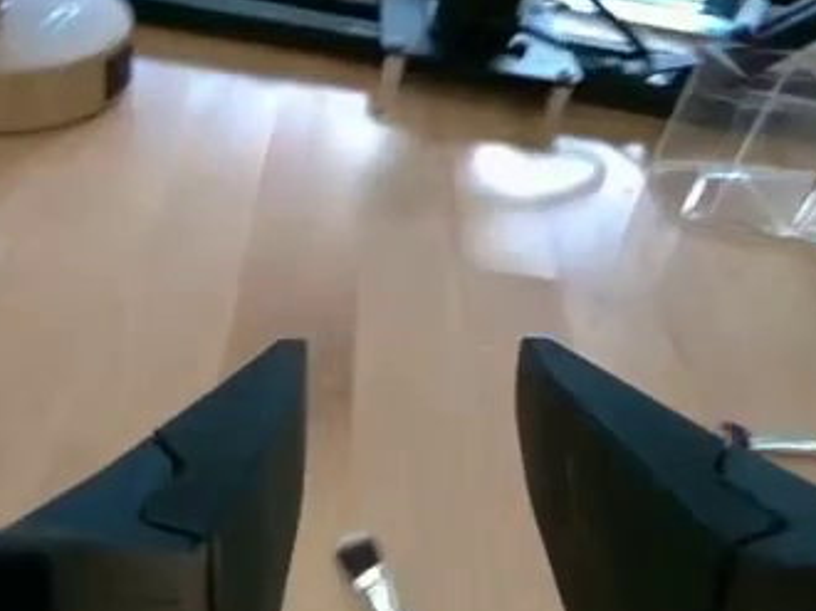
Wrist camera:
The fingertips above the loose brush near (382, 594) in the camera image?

yes

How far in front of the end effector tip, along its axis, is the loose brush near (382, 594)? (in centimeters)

8.6

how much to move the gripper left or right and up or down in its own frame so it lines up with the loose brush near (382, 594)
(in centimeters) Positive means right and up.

[0.1, -12.4]

